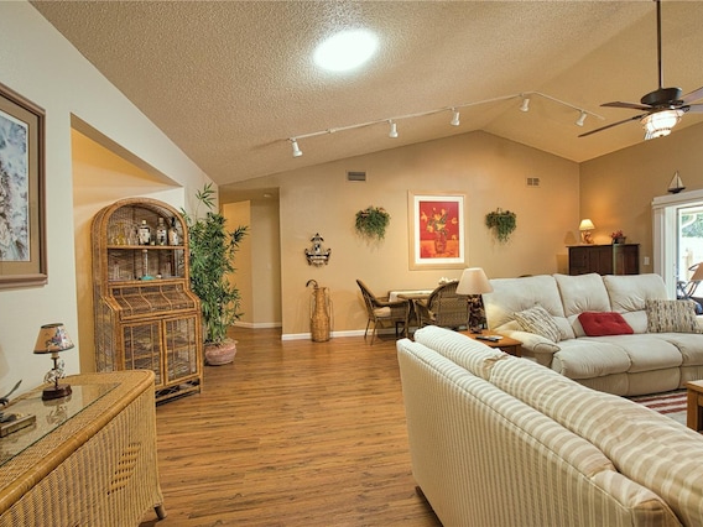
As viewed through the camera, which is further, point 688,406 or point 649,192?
point 649,192

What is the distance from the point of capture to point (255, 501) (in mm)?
1939

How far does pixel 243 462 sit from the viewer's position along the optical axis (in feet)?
7.63

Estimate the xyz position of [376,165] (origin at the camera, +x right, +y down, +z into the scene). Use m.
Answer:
(0.45, -1.72, 6.21)

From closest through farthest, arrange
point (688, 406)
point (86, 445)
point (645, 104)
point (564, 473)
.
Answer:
point (564, 473) < point (86, 445) < point (688, 406) < point (645, 104)

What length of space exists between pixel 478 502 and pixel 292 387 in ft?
8.94

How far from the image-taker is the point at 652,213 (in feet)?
17.7

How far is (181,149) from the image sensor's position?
3.92 metres

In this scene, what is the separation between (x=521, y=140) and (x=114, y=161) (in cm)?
646

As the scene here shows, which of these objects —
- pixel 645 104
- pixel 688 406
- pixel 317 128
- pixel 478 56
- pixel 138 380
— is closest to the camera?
pixel 138 380

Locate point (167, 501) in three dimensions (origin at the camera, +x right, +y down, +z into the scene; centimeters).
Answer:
(-99, 129, 197)

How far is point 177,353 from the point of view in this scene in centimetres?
358

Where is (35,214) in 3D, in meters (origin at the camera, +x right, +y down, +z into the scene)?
(-1.40, -0.22, 1.64)

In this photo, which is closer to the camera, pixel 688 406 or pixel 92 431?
pixel 92 431

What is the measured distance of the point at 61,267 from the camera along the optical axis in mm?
1851

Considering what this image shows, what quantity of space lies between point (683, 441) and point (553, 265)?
7006 millimetres

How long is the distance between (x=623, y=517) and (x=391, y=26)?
3050 mm

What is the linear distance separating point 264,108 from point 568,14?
2.89 metres

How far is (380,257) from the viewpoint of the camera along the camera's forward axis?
6.24 metres

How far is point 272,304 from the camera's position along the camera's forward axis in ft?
24.0

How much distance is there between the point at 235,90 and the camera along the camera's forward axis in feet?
9.70

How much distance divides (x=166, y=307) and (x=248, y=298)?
13.0 feet
